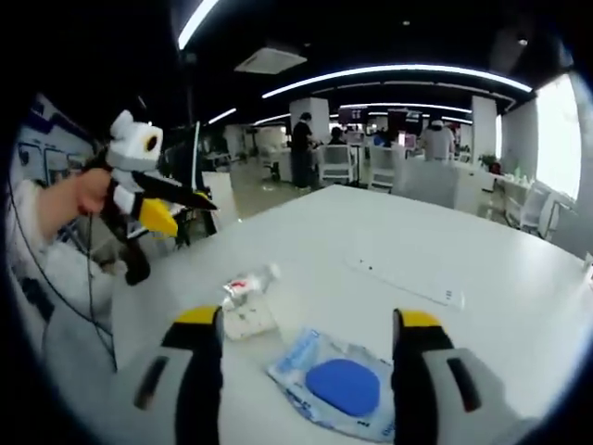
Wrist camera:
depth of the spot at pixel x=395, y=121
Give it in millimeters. around 2604 mm
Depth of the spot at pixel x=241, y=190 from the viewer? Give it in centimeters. around 419.2 cm
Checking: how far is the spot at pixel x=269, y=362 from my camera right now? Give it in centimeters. around 24.2 cm
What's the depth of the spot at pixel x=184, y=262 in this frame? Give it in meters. around 0.491 m
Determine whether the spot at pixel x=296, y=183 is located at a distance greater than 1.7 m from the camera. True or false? true
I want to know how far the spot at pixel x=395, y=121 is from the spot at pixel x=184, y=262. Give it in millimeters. around 3319 mm
